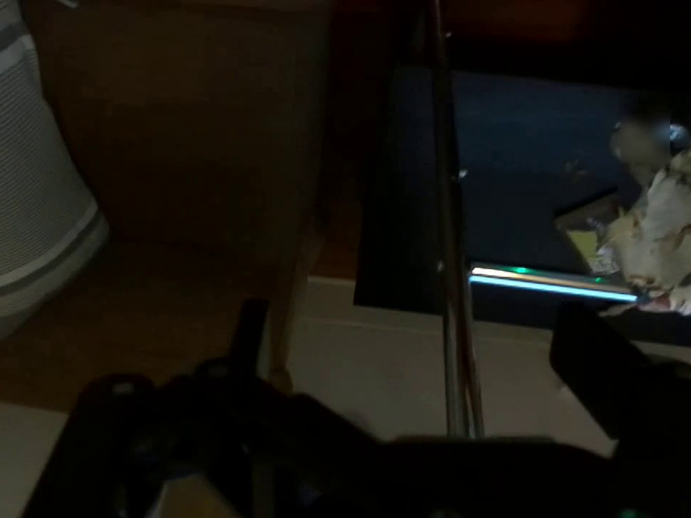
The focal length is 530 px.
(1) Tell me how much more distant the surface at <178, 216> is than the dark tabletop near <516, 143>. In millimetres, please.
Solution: My estimate is 135 mm.
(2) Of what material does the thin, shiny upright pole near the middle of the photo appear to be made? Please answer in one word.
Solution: Metal
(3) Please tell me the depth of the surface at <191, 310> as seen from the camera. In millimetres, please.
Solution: Approximately 1022 mm.
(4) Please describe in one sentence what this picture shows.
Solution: The picture shows a dimly lit indoor scene with a striped cushion on a brown seat at the left, a shiny pole near the middle, a dark surface holding cluttered items at the right, and dark gripper parts in the foreground.
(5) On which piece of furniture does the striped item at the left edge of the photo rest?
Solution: The striped item rests on a brown seat that resembles a sofa.
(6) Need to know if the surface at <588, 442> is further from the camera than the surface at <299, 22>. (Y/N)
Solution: Y
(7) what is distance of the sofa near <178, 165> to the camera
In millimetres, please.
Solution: 905 mm, roughly.
